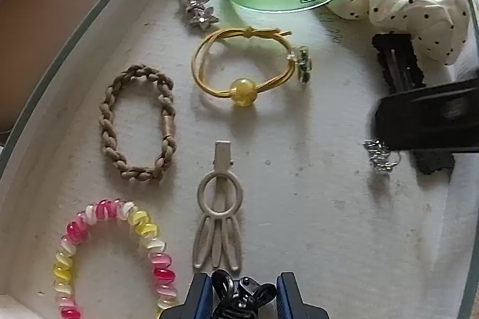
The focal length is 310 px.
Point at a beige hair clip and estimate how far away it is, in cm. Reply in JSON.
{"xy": [216, 210], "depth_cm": 13.4}
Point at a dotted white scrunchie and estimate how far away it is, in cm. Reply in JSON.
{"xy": [408, 1], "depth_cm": 12.3}
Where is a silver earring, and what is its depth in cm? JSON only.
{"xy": [380, 155], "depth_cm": 14.1}
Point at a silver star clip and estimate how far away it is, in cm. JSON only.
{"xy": [193, 1], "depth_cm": 15.6}
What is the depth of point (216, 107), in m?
0.146
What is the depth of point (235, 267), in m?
0.130
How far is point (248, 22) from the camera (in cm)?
15.8
